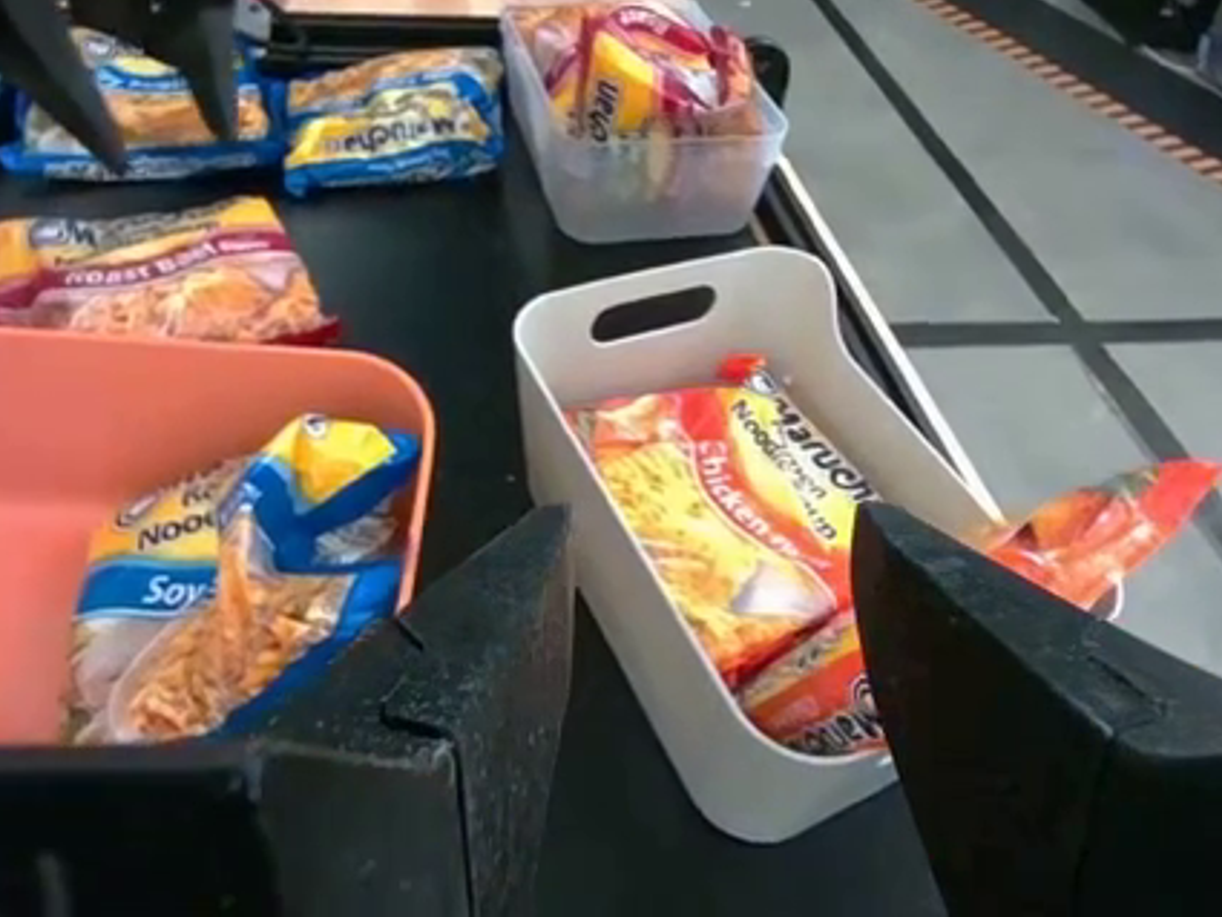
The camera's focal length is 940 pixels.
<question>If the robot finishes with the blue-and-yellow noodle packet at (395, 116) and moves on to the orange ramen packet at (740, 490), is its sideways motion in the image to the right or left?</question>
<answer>right</answer>
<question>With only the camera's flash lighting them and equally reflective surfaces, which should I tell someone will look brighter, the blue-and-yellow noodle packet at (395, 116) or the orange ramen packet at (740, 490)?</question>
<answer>the orange ramen packet</answer>
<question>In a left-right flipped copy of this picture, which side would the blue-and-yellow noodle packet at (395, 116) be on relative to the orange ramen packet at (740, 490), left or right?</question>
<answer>right</answer>
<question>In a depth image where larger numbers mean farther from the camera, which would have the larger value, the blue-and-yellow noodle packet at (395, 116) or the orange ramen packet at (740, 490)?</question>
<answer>the blue-and-yellow noodle packet</answer>
